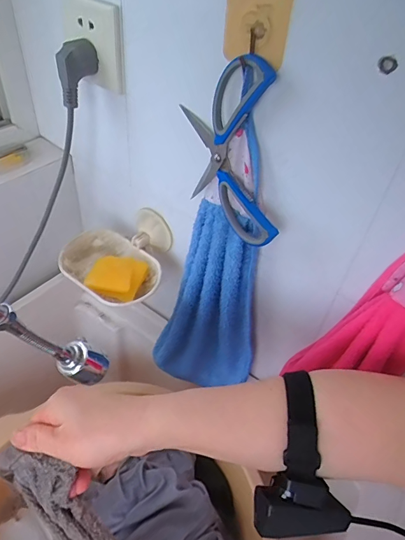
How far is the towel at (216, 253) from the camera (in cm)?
48.3
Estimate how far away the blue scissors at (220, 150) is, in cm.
37.9
